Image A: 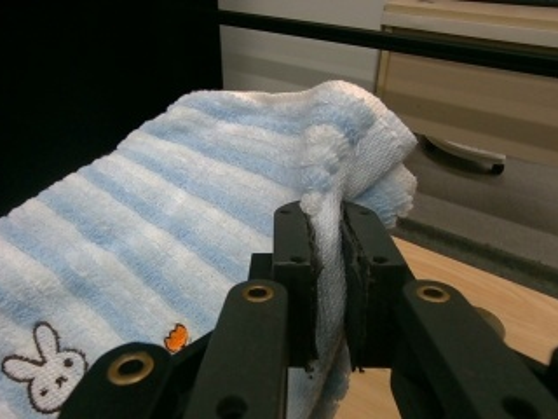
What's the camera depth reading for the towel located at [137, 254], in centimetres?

14.4 cm

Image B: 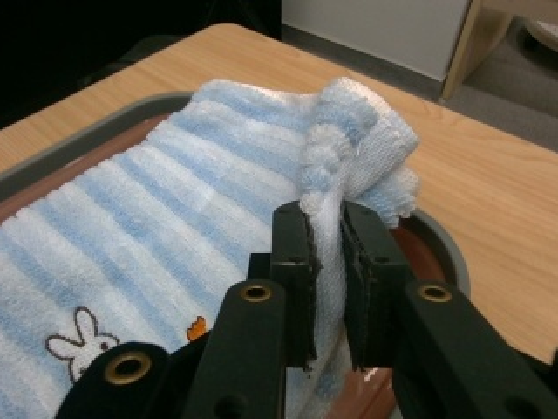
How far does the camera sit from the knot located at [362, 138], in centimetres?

12.5 cm

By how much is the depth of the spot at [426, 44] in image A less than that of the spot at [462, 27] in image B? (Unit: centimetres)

21.6 cm

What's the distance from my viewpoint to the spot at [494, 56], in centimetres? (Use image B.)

148.0 cm

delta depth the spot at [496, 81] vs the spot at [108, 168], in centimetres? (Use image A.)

97.8 cm

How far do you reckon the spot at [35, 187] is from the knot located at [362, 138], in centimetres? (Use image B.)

16.0 cm

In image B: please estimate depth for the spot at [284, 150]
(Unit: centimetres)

16.3 cm

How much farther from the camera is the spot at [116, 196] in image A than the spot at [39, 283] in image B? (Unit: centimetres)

3.3 cm

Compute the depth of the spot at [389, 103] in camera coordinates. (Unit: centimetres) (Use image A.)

138.0 cm

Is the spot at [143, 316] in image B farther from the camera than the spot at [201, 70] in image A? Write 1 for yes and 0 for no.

0

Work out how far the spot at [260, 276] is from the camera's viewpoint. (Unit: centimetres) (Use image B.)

8.3 cm

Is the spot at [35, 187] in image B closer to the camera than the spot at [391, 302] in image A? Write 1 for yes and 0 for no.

0

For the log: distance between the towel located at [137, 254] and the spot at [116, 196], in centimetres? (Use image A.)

3.5 cm

